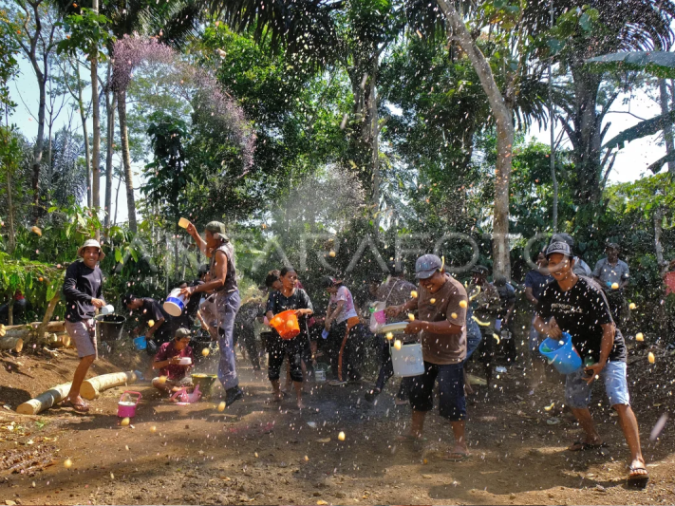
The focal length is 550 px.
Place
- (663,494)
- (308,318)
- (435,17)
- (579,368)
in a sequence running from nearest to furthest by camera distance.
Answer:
(663,494), (579,368), (308,318), (435,17)

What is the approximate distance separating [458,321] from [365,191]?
25.3 feet

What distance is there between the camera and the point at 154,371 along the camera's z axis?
8.73 m

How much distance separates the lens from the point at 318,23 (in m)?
11.3

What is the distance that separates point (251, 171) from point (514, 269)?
7220 mm

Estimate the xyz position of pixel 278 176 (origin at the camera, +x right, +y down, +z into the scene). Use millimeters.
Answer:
(-1570, -2052, 14802)

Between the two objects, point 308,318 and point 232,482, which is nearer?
point 232,482

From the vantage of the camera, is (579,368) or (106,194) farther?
(106,194)

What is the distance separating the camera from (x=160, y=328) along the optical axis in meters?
8.00

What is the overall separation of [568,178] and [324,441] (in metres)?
8.94

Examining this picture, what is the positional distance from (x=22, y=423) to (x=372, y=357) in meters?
5.24

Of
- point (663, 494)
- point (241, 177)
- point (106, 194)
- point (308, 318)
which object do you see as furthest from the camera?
point (106, 194)

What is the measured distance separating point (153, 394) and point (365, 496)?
13.8 feet

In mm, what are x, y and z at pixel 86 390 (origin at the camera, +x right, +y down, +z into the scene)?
(-2858, 1570, 6343)

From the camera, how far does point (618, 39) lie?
1060 centimetres

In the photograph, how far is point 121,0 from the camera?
13.3m

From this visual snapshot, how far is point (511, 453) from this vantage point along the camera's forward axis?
496 cm

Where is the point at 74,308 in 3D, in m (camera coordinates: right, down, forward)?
(-2.80, 0.59, 5.92)

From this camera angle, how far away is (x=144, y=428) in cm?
535

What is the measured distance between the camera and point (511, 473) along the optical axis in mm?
4372

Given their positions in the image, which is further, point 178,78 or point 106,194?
point 106,194

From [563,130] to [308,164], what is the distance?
646 centimetres

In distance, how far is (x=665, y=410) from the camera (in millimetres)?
5661
